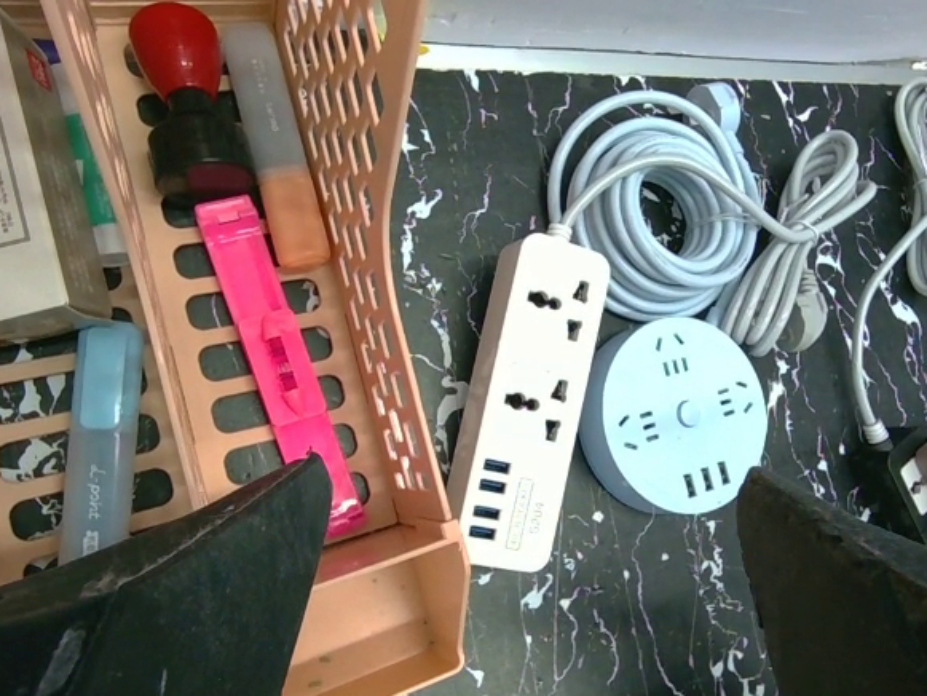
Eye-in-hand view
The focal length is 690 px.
Would a line sliding down from the top of the photo reach the white power strip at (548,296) before the round pale blue power hub?
yes
Going by the picture, should the round pale blue power hub be shifted right or left to make it more off-centre?
right
Cutting away the image from the top down, is the white power strip gone before the round pale blue power hub?
yes
